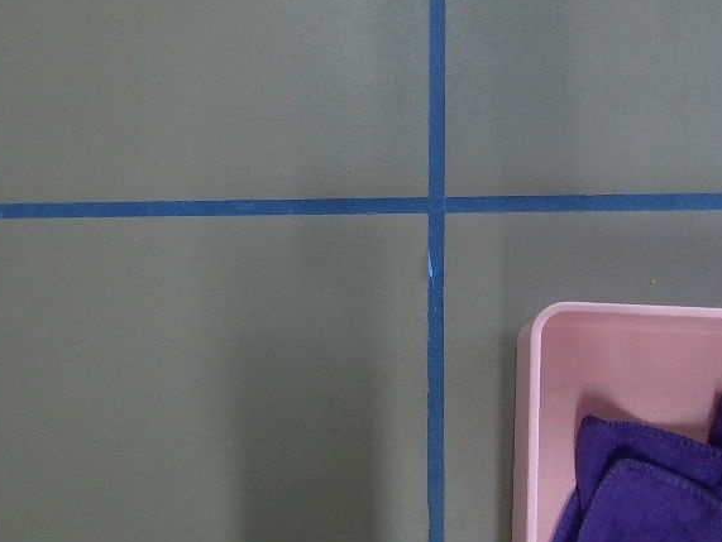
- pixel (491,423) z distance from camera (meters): 0.347
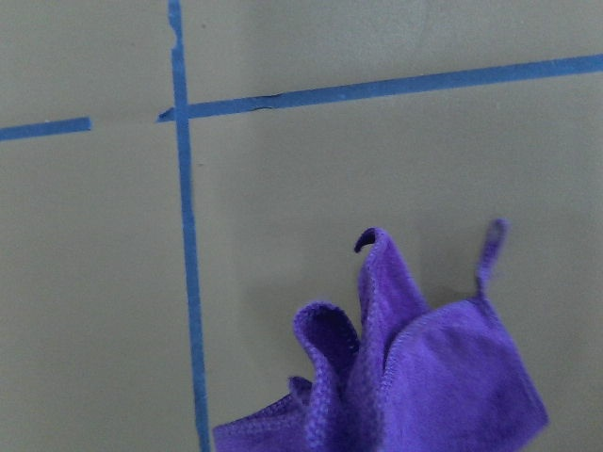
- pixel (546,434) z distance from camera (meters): 0.268
